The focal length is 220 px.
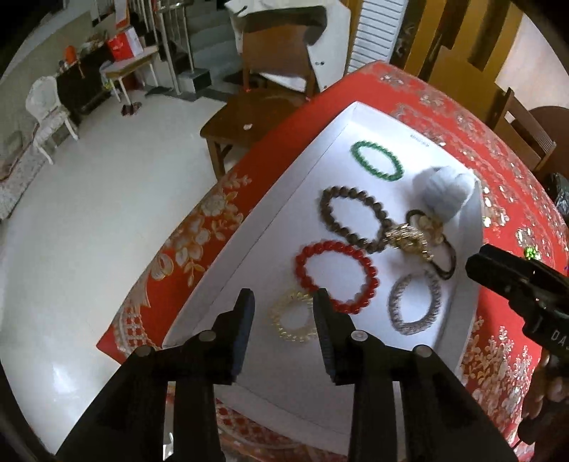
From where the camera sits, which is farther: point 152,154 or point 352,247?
point 152,154

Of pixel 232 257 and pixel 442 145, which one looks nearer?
pixel 232 257

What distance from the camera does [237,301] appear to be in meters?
0.105

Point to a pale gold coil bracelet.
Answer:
(294, 336)

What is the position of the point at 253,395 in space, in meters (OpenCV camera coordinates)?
(-0.024, 0.117, 0.132)

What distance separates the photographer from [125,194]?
3.546 ft

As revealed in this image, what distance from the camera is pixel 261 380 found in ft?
0.455

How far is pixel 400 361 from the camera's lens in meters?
0.065

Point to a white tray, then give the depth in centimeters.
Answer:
(320, 152), 22.0 centimeters

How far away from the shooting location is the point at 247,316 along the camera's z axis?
10.0 cm

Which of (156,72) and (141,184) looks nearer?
(141,184)

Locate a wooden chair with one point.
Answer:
(248, 113)

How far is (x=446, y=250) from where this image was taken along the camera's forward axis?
190mm

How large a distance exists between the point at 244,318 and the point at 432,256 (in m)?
0.193

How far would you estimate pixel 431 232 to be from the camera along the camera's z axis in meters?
0.194

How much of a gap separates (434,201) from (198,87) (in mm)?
2150

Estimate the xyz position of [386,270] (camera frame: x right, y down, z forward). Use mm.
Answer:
(89, 28, 177)

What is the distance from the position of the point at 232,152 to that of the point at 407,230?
104.9 cm

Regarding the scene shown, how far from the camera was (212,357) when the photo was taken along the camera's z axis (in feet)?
0.228

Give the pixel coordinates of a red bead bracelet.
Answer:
(330, 245)

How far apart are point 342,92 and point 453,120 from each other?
0.941 feet
